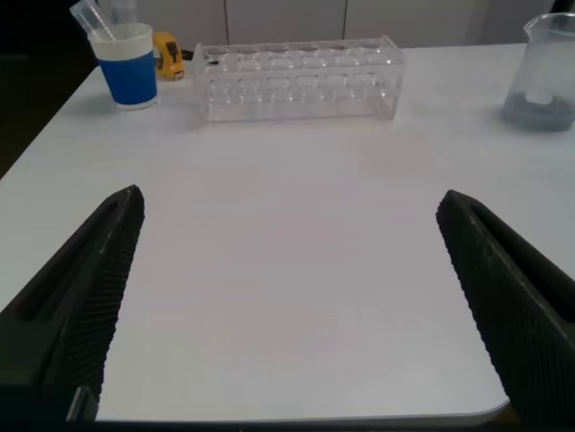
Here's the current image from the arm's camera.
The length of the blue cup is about four inches.
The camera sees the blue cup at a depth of eighteen inches.
